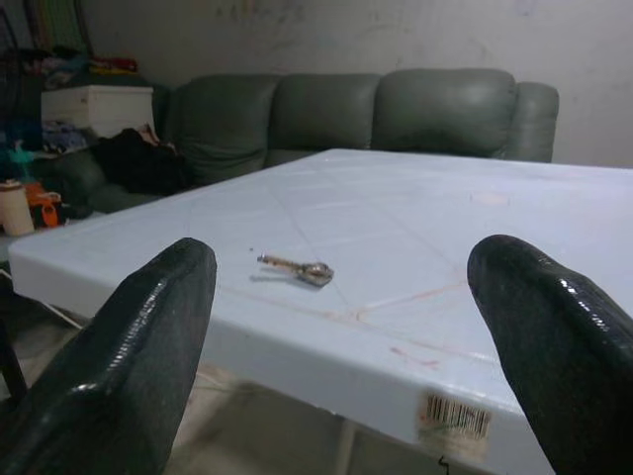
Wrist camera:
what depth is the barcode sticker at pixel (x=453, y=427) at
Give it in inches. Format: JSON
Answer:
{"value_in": 7}
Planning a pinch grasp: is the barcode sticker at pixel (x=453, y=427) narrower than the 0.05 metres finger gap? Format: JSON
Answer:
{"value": true}
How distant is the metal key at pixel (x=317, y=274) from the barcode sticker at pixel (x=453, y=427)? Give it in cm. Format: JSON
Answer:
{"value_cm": 14}
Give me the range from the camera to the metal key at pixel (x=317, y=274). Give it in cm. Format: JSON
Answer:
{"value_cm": 29}
